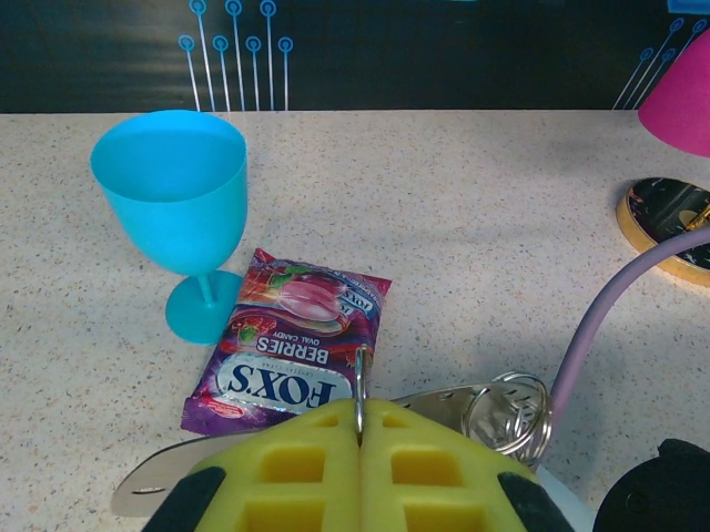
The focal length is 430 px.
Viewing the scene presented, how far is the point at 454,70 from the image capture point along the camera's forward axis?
57.0 cm

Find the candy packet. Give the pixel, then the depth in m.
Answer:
(291, 355), 0.321 m

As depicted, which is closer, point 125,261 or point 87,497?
point 87,497

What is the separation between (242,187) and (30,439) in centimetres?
23.4

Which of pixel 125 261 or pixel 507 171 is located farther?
pixel 507 171

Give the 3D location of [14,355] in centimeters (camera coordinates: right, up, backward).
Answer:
(-26.4, -7.0, -33.1)

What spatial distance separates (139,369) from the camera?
33.5 centimetres

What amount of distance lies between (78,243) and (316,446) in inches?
16.59

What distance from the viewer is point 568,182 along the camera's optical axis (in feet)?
1.771

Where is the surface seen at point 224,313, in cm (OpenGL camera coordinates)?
(-11.1, -4.1, -36.7)

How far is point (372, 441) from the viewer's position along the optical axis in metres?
0.071

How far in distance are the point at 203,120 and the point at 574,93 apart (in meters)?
0.575

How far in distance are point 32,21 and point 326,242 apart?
1.252 ft

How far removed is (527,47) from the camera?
1.844ft

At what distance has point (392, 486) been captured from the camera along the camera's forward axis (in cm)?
6.0

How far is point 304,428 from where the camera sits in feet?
0.250

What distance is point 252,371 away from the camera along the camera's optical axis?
312 mm

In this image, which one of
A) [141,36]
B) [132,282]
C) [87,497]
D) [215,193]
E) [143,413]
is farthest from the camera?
[141,36]

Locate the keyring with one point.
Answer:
[361, 382]
